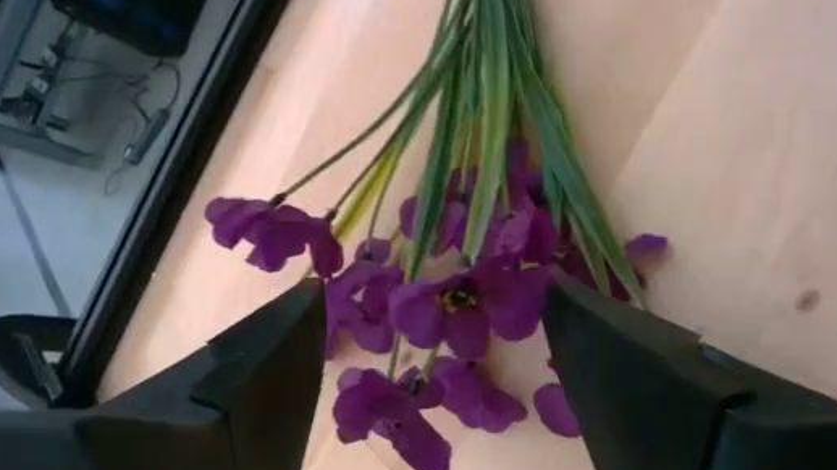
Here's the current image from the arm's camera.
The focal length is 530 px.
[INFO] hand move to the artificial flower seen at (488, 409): right by 0.02 m, down by 0.05 m and forward by 0.03 m
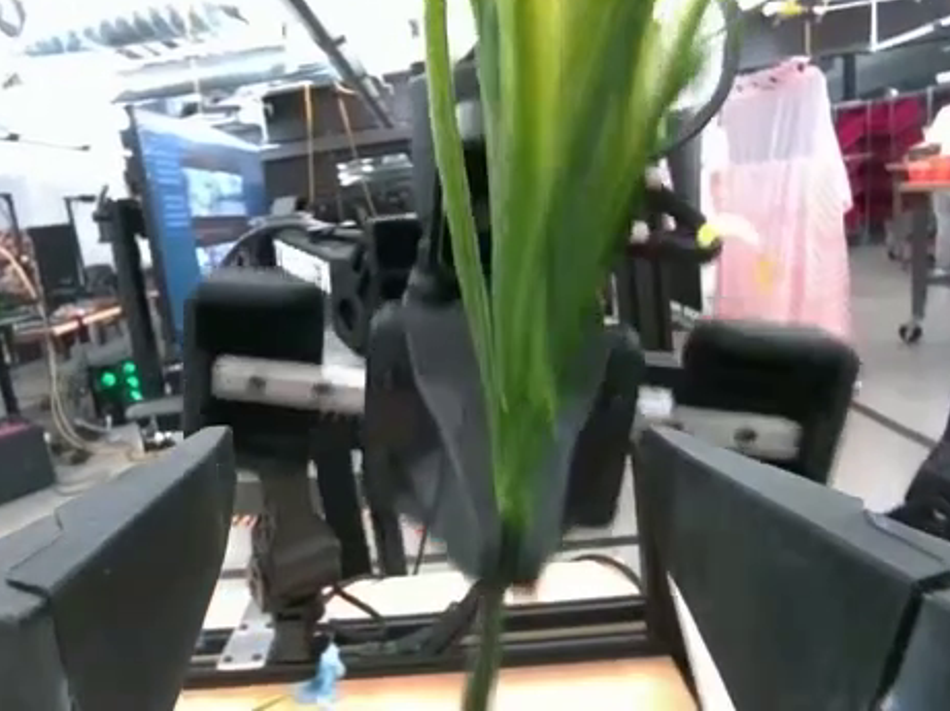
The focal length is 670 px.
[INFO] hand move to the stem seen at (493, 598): right by 0.01 m, down by 0.03 m and forward by 0.00 m
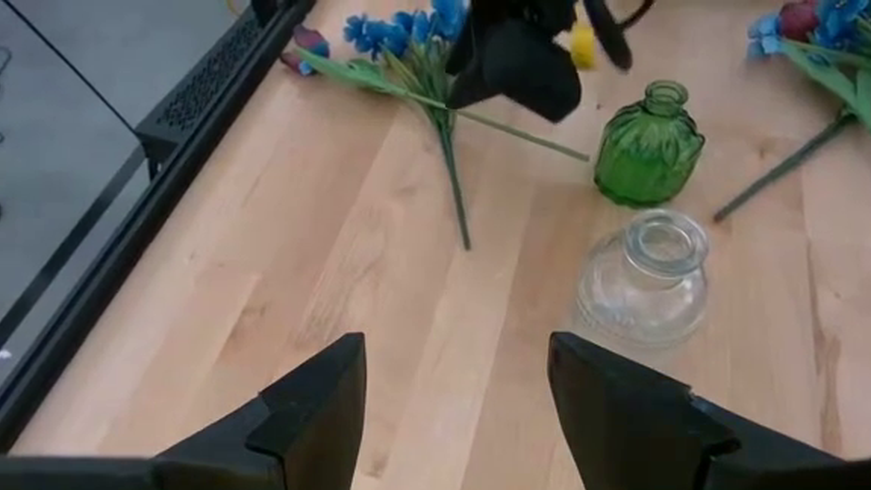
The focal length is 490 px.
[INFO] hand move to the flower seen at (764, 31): right by 0.26 m, up by 0.11 m and forward by 0.32 m
